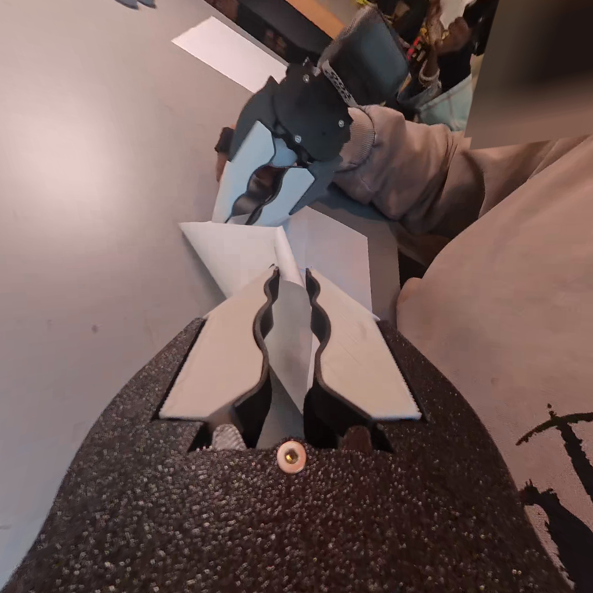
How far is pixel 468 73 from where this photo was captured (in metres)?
0.83

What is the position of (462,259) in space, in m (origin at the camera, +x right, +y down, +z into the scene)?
(0.173, -0.039, 0.264)

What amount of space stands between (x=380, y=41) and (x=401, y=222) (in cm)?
31.1

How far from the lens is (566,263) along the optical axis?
0.18 metres

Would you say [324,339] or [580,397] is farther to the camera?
[580,397]

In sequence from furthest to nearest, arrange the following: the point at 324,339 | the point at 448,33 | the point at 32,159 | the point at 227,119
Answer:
the point at 448,33
the point at 227,119
the point at 32,159
the point at 324,339

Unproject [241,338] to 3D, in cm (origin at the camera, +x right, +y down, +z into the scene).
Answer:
(-1.9, 1.4, 8.7)

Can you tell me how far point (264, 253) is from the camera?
6.26 inches

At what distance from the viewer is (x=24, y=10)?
27.0 cm

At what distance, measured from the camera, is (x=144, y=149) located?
25.1 cm

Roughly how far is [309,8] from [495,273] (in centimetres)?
64.0

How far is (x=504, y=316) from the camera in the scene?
0.638 ft

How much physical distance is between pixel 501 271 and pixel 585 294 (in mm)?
59

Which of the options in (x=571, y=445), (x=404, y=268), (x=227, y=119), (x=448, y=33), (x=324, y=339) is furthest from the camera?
(x=448, y=33)

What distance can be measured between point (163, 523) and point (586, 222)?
292 mm

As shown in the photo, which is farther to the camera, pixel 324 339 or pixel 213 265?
pixel 213 265

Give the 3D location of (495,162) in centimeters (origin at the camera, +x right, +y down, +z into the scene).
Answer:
(23.8, -16.2, 30.4)

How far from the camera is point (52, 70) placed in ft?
0.81

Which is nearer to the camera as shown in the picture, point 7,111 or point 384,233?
point 7,111

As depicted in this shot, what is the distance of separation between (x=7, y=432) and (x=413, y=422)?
183 millimetres

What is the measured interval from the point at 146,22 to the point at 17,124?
1.050 feet

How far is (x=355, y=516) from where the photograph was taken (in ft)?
0.14

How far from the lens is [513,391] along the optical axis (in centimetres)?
16.3
